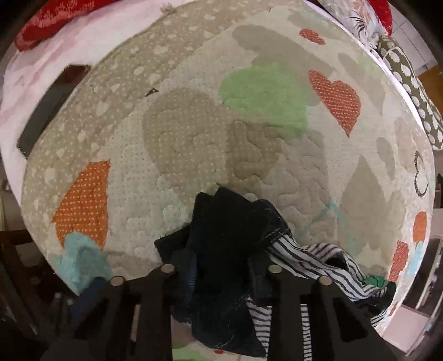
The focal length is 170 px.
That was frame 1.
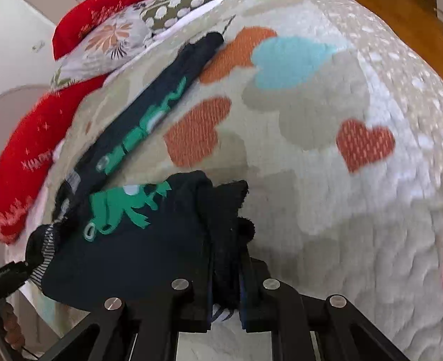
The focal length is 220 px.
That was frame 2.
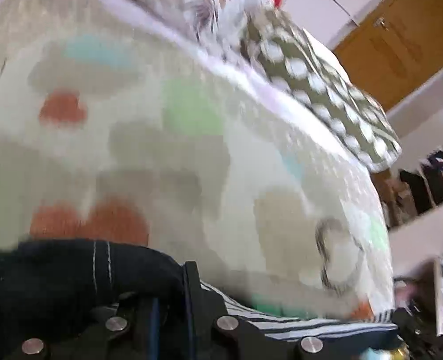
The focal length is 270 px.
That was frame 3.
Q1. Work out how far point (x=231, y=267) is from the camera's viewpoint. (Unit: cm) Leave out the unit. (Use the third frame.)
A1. 24.0

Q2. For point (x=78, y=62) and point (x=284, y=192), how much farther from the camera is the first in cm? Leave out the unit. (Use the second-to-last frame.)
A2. 40.7

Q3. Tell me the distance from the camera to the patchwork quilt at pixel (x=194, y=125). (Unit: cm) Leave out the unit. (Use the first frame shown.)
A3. 14.0

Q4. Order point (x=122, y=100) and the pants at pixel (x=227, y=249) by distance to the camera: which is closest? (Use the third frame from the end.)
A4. pants at pixel (x=227, y=249)

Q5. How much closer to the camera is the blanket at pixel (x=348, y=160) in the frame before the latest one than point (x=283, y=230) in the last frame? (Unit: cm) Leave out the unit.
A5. 17.1

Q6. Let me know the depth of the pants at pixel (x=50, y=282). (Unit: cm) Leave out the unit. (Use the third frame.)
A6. 9.6

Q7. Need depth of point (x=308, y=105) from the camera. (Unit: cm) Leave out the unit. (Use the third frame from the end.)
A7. 15.0

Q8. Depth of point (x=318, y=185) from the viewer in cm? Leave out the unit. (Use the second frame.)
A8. 13.6

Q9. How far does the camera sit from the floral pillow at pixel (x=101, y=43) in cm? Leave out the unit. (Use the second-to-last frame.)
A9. 54.9

